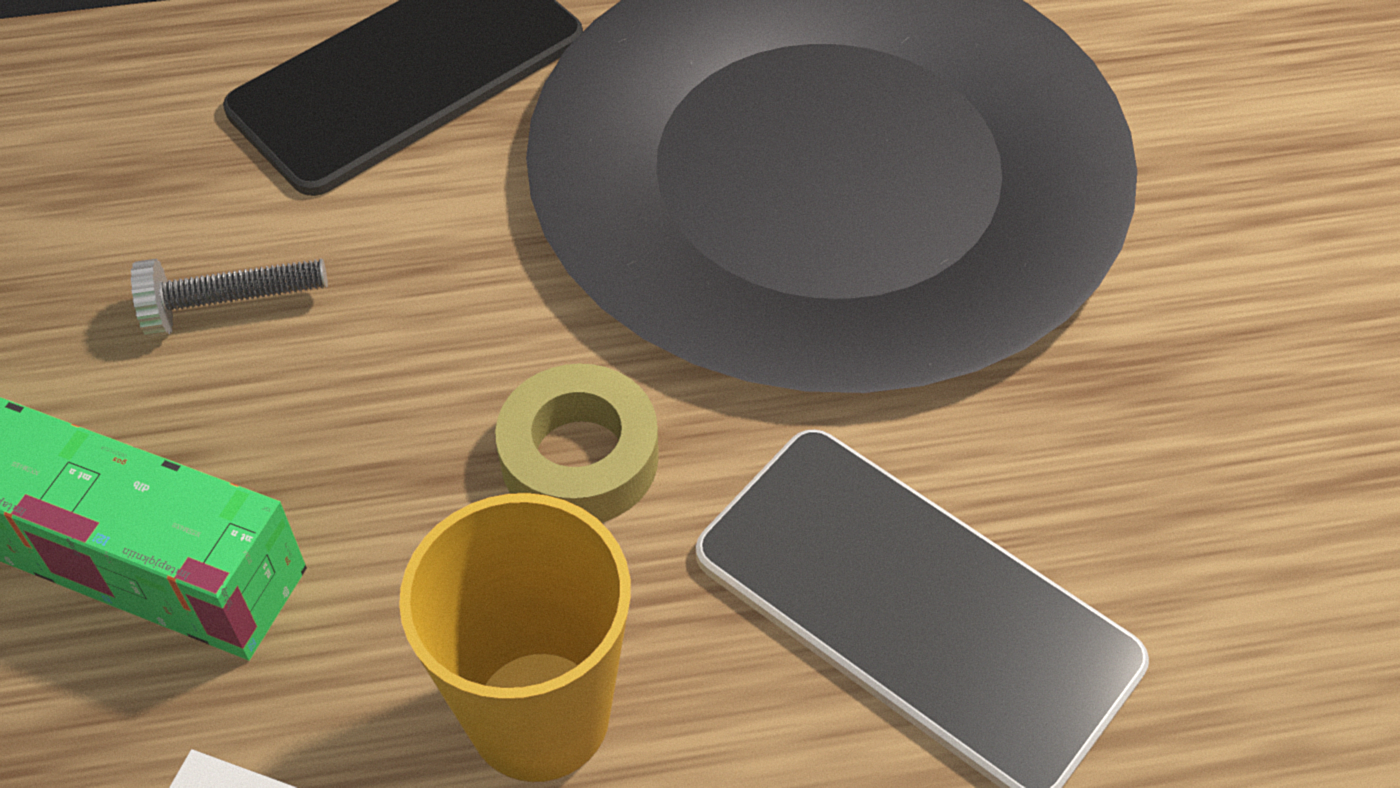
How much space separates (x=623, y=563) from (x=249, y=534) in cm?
13.2

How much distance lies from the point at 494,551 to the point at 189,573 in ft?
0.33

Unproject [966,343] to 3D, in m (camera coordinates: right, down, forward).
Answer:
(0.099, -0.019, 0.609)

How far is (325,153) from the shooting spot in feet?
2.20

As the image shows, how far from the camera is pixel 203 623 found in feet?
1.76

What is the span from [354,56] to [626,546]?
266 millimetres

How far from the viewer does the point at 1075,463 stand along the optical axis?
595 mm

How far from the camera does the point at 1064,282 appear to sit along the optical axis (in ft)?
2.05

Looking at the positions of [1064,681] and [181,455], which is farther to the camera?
[181,455]

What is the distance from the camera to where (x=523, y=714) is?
1.523 ft

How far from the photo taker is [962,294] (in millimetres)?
628

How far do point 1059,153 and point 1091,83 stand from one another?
4.0cm

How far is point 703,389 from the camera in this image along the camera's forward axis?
614 millimetres

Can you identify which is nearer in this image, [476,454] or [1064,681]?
[1064,681]

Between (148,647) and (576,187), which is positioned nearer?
(148,647)

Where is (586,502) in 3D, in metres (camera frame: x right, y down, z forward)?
(-0.039, 0.037, 0.568)

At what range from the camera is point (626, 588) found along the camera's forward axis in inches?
18.51
